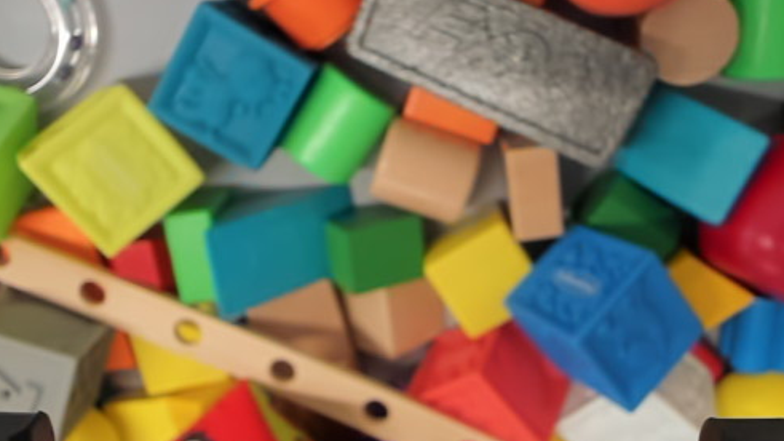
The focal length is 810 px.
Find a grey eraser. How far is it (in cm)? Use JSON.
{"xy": [521, 55], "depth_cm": 34.9}
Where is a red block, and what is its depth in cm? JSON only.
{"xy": [505, 384], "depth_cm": 39.0}
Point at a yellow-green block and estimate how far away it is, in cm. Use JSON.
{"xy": [109, 166], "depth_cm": 36.2}
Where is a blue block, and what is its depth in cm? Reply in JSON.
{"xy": [602, 313], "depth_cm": 34.6}
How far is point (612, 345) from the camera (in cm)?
35.4
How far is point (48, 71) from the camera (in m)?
0.402
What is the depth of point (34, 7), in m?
0.401
